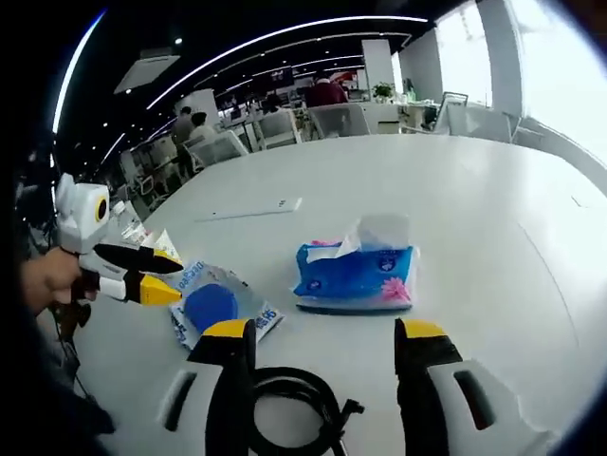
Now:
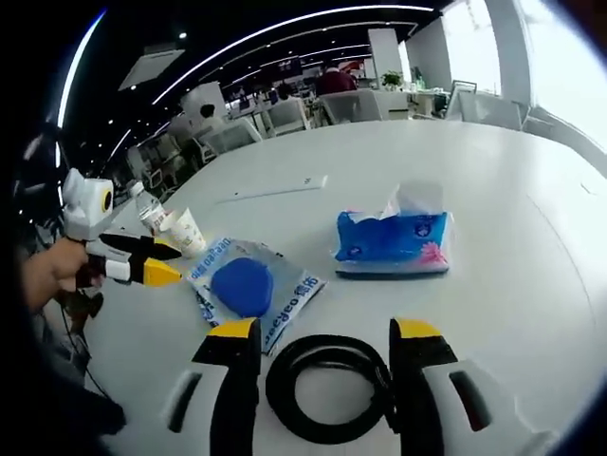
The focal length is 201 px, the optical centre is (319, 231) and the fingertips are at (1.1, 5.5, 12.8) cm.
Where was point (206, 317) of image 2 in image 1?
[179, 339]
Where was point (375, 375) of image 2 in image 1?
[321, 410]
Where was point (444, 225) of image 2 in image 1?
[409, 260]
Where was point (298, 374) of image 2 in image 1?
[256, 400]
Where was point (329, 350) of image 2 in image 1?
[284, 381]
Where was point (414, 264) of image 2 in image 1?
[376, 301]
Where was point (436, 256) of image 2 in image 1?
[398, 294]
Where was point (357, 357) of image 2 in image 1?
[308, 390]
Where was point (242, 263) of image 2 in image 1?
[212, 289]
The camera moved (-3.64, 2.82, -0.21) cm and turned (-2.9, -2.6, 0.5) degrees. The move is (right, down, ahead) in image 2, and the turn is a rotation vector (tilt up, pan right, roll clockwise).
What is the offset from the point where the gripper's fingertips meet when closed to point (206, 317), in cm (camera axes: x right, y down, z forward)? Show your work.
In image 1: (179, 339)
Lens distortion: too large to triangulate
Depth by eye ≈ 21.9 cm
Right of the camera ≈ -15.1 cm
Down from the camera ≈ 11.5 cm
From the fingertips = (right, down, depth) - fingertips = (-15.1, 11.5, 21.9) - (1.1, 5.5, 12.8) = (-16.2, 6.0, 9.1) cm
Is that point where the fingertips would close? no
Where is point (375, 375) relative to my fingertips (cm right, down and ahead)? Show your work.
In image 1: (321, 410)
Lens distortion: too large to triangulate
Depth by eye ≈ 14.0 cm
Right of the camera ≈ 5.0 cm
Down from the camera ≈ 12.9 cm
From the fingertips = (right, down, depth) - fingertips = (5.0, 12.9, 14.0) - (1.1, 5.5, 12.8) = (3.9, 7.4, 1.2) cm
Is that point where the fingertips would close? no
